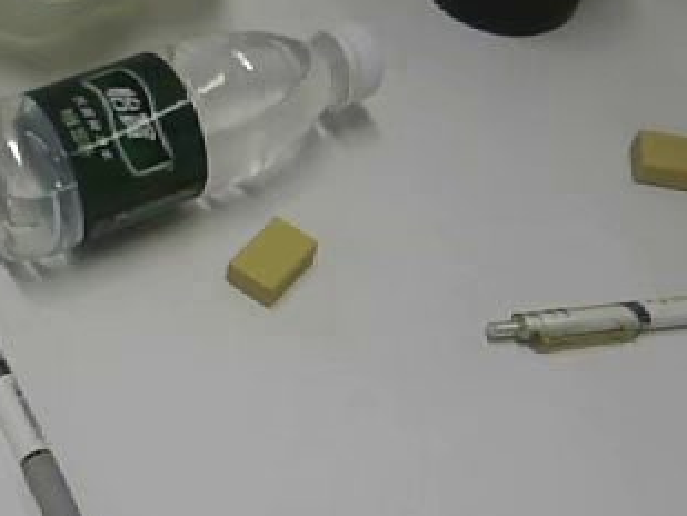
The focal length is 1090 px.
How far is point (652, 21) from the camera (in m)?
0.533
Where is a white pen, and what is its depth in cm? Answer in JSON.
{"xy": [661, 312], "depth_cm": 42.3}
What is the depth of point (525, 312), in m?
0.419
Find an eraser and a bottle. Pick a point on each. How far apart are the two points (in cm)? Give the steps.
Eraser: at (272, 261), depth ~ 41.8 cm
Bottle: at (150, 130), depth ~ 39.5 cm
Gap across the image ~ 6.4 cm
Depth gap = 41.8 - 39.5 = 2.3 cm
Distance = sqrt(gap across the image**2 + depth gap**2) = sqrt(6.4**2 + 2.3**2) = 6.8 cm
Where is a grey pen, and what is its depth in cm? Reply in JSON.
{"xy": [23, 425], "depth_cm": 37.2}
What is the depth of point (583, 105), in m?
0.496
